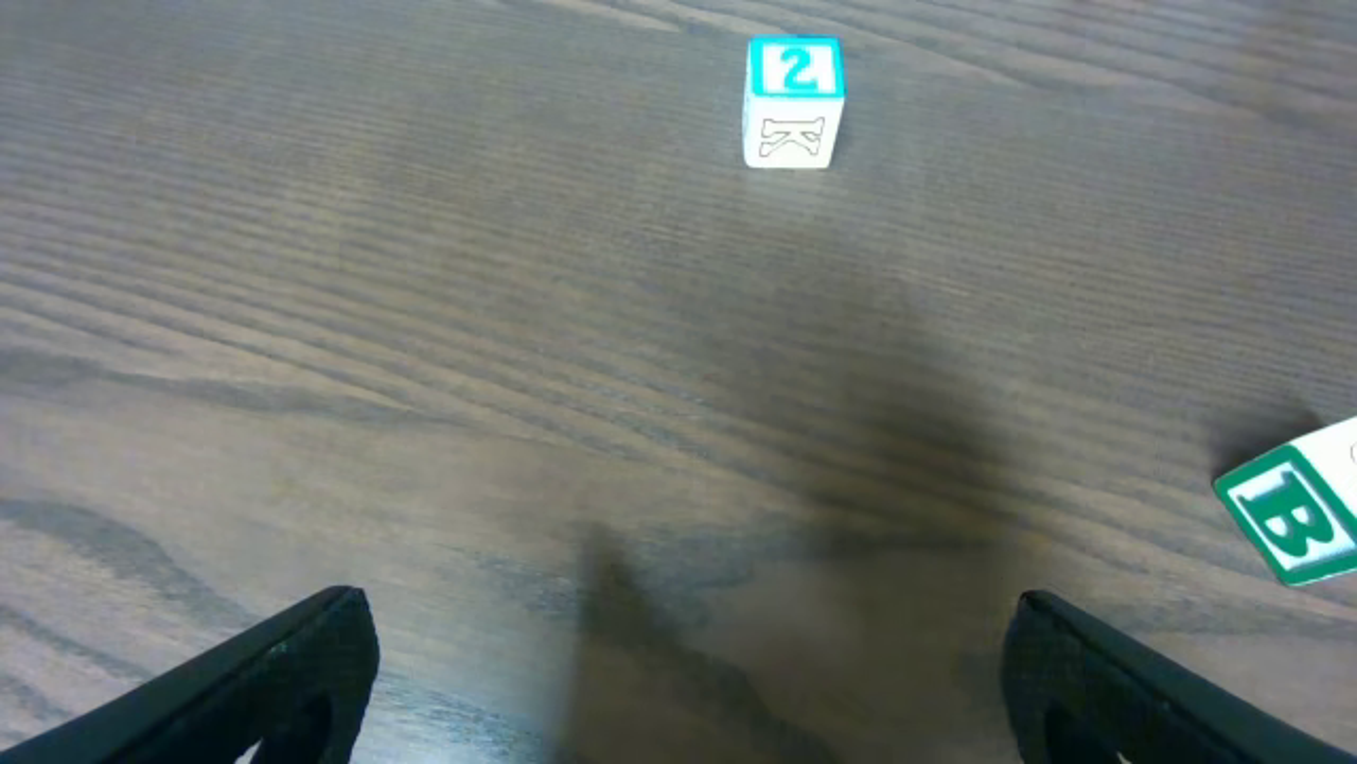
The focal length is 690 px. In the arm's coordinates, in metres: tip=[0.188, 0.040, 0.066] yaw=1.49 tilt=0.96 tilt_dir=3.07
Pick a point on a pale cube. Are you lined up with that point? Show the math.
Pale cube: at (794, 64)
Where the gripper would land if lowered vertically: (680, 681)
Offset right in the image ≈ 0.034 m
Offset up in the image ≈ 0.177 m
Image right, in the arm's axes = (cos(yaw), sin(yaw)) = (cos(1.49), sin(1.49)) = (0.081, 0.997)
Image up, in the arm's axes = (-sin(yaw), cos(yaw)) = (-0.997, 0.081)
Move = offset right × image right + offset up × image up = 0.034 × (0.081, 0.997) + 0.177 × (-0.997, 0.081) = (-0.174, 0.048) m
New position = tip + move = (0.188, 0.040) + (-0.174, 0.048) = (0.014, 0.088) m
Length of the move = √((-0.174)² + 0.048²) = 0.180 m
Lined up (within 0.02 m)? 0.180 ≥ 0.02, so no
